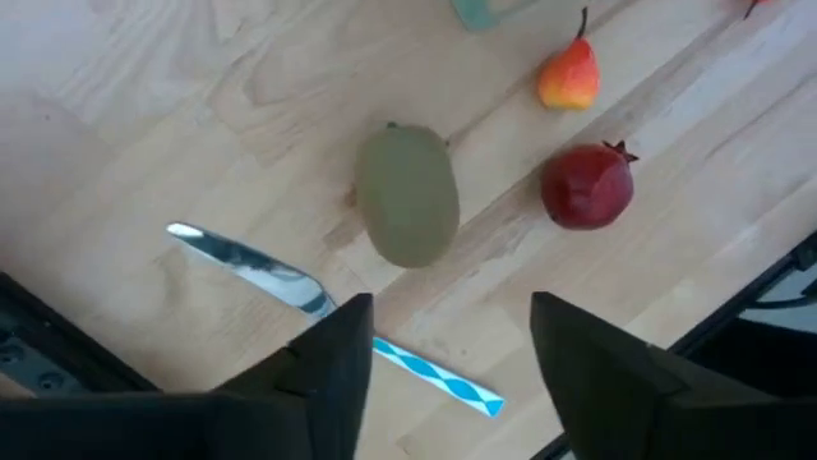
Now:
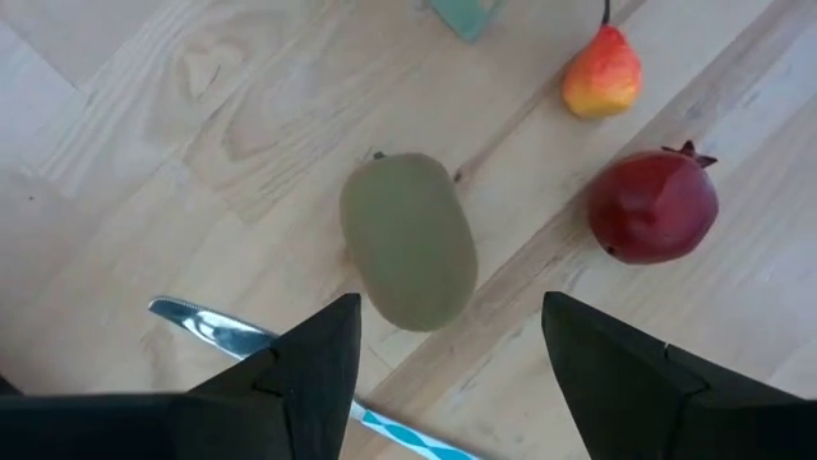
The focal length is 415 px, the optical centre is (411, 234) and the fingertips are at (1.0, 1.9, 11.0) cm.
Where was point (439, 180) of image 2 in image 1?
[439, 154]
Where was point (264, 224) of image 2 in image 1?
[278, 167]
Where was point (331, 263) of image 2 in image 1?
[334, 205]
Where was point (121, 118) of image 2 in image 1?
[145, 51]
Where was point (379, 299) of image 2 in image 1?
[378, 241]
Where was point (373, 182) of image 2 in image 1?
[386, 148]
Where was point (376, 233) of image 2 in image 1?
[387, 189]
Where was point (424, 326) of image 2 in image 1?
[409, 264]
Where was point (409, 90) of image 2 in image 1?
[417, 63]
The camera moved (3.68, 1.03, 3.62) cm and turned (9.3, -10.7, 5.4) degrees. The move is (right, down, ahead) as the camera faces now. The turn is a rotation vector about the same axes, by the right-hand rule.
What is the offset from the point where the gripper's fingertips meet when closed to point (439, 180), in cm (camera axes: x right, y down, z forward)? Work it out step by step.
Match in image 1: (439, 154)
Lens distortion: small
Without the rotation = (439, 154) rotated by (-9.3, 10.7, -5.4) degrees = (513, 215)
Shift in x = 513 - 439 = 74 px
Pixels from centre = 513 - 411 = 102 px
Depth = (focal length × move right - pixels from centre × move ahead) / shift = (415 × 3.68 - 102 × 3.62) / 74 = (1527.2 - 369.24) / 74 = 1157.96 / 74 = 15.6 cm
Right of the camera = (x - centre x) × depth / focal length = (439 - 411) × 15.6 / 415 = 1.1 cm
Down from the camera = (y - centre y) × depth / focal length = (180 - 234) × 15.6 / 415 = -2.0 cm
Offset = (right, down, depth) - fingertips = (1.1, -2.0, 15.6) - (1.0, 1.9, 11.0) = (0.1, -3.9, 4.6) cm
Would the fingertips close on that exact spot? no
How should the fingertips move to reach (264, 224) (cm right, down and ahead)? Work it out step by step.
Match in image 1: (278, 167)
Lens distortion: small
Without the rotation = (278, 167) rotated by (-9.3, 10.7, -5.4) degrees = (358, 245)
Shift in x = 358 - 264 = 94 px
Pixels from centre = 358 - 411 = -53 px
Depth = (focal length × move right - pixels from centre × move ahead) / shift = (415 × 3.68 - (-53) × 3.62) / 94 = (1527.2 - (-191.86)) / 94 = 1719.06 / 94 = 18.3 cm
Right of the camera = (x - centre x) × depth / focal length = (264 - 411) × 18.3 / 415 = -6.5 cm
Down from the camera = (y - centre y) × depth / focal length = (224 - 234) × 18.3 / 415 = -0.4 cm
Offset = (right, down, depth) - fingertips = (-6.5, -0.4, 18.3) - (1.0, 1.9, 11.0) = (-7.5, -2.3, 7.3) cm
Would the fingertips close on that exact spot? no
